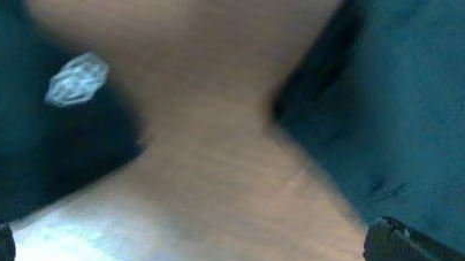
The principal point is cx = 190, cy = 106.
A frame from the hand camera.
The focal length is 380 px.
Express the small white logo's location in a fingertip-centered frame whose axes match the camera (x right, y down, z forward). Units: millimetres.

[-46, -45, 62]

